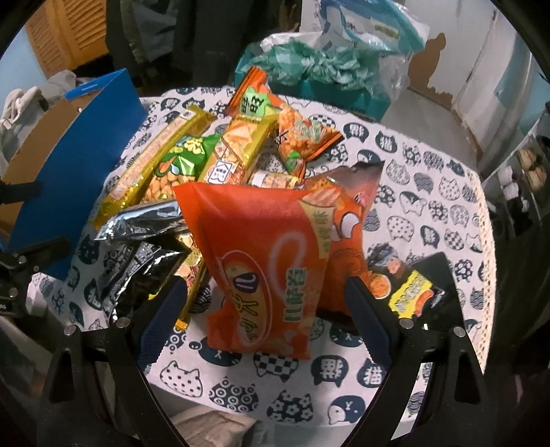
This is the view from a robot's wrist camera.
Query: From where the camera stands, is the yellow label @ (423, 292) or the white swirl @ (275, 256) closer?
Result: The white swirl.
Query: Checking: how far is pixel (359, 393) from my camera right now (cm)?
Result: 13.9 centimetres.
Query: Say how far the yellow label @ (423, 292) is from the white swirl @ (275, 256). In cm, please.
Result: 16.3 centimetres.
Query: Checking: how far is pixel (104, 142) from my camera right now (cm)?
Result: 22.7 centimetres.
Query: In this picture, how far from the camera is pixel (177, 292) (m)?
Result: 0.098 metres.
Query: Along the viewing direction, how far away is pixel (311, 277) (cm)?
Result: 11.8 centimetres.
